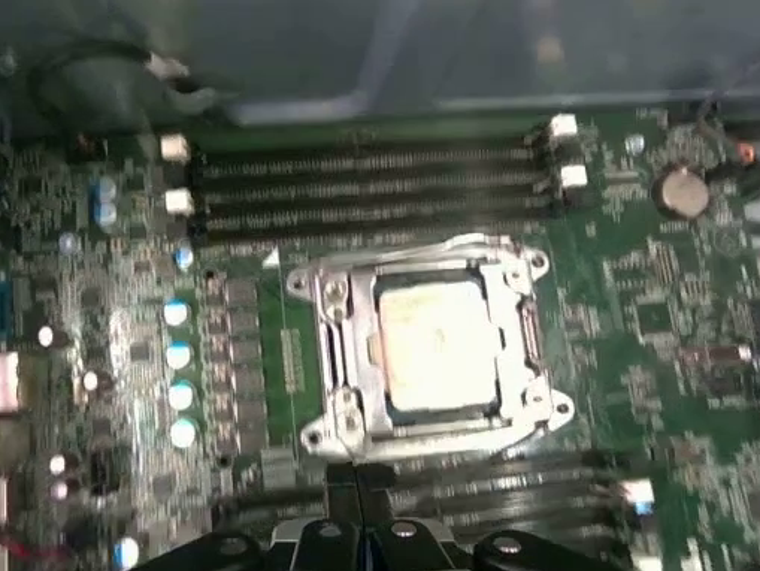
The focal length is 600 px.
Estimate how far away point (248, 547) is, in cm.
10.9
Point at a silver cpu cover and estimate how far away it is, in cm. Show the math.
Pixel: (427, 331)
Edges: (421, 246), (440, 453)
Apparent size = √((440 − 421)² + (453 − 246)²) = 208 px
True size ≈ 7.5 cm
Distance from the camera = focal length × true size ÷ apparent size = 600 × 7.5 ÷ 208 = 21.6 cm
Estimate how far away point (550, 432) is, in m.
0.22
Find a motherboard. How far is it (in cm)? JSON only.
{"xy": [506, 308], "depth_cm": 21.9}
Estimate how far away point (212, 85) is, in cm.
20.4
